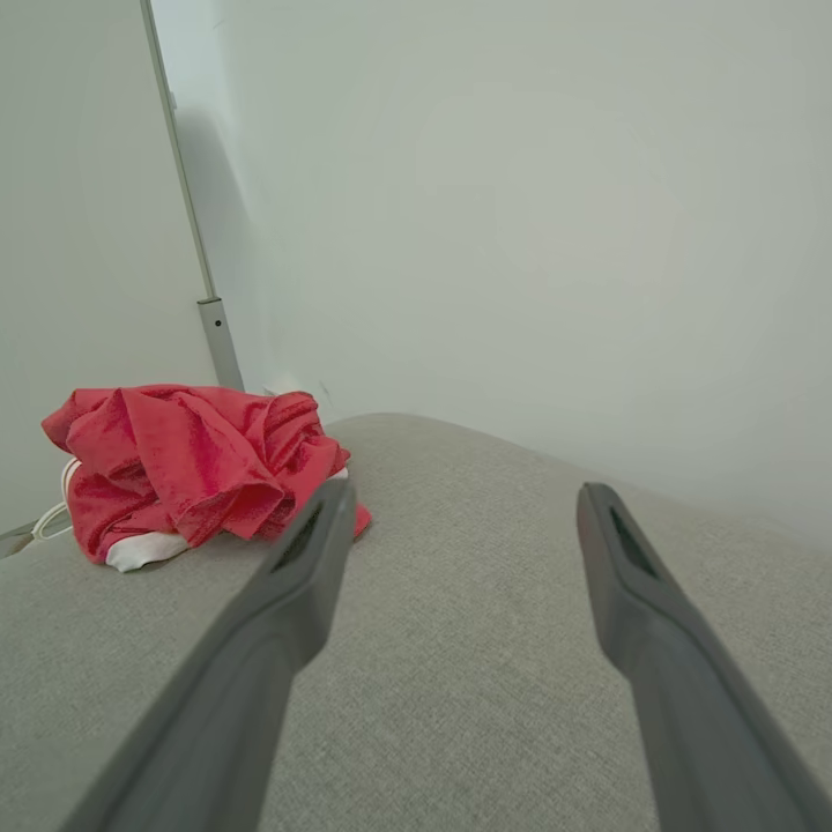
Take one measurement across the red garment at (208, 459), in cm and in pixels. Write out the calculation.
True size ≈ 17.6 cm
Edges: (71, 478), (335, 442)
Apparent size = √((335 − 71)² + (478 − 442)²) = 266 px
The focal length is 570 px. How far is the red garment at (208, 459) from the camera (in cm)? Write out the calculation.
Distance from the camera = focal length × true size / apparent size = 570 × 17.6 / 266 = 37.7 cm
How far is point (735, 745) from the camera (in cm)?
6.2
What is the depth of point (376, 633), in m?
0.277
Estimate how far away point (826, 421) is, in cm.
53.8
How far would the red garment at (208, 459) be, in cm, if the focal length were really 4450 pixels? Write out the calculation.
Distance from the camera = focal length × true size / apparent size = 4450 × 17.6 / 266 = 294.4 cm
